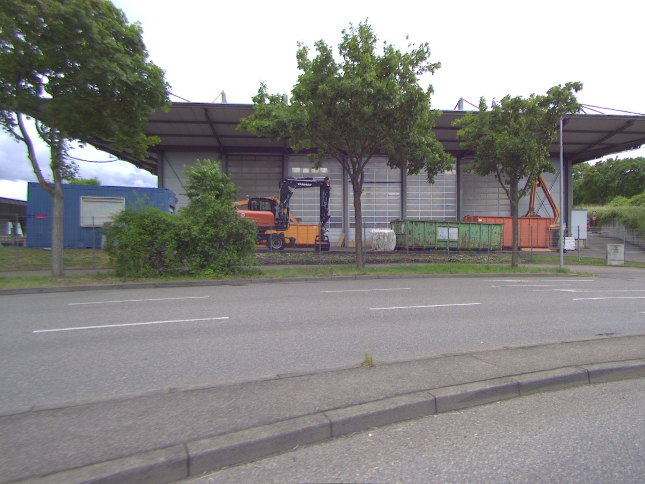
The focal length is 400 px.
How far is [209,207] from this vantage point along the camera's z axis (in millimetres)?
14411

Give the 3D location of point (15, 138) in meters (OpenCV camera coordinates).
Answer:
(-9.51, -3.09, 12.82)

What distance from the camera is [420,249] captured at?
23.1m

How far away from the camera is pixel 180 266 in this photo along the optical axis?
49.1 feet

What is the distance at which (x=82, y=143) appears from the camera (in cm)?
1480

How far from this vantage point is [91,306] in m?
8.55

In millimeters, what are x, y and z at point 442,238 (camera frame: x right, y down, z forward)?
(7245, -209, 23648)

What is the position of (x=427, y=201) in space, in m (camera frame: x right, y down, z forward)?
(9.19, -3.39, 34.14)

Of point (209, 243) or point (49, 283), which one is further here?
point (209, 243)

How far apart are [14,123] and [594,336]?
1561 centimetres

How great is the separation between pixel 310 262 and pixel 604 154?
258ft

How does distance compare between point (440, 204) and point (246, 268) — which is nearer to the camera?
point (246, 268)

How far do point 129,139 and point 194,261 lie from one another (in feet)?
18.2

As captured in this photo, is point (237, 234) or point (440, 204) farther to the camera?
point (440, 204)

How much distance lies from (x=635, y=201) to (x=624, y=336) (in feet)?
179

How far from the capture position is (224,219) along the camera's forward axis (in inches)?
630

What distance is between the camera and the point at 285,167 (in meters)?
33.1

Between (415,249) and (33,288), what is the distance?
17764mm

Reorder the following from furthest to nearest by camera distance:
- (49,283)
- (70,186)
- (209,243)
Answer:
(70,186) > (209,243) > (49,283)

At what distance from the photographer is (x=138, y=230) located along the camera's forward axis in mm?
13794

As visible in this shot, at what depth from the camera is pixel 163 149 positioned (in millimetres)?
32537

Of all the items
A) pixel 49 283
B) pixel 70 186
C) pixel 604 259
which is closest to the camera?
pixel 49 283

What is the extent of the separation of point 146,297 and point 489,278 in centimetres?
1160
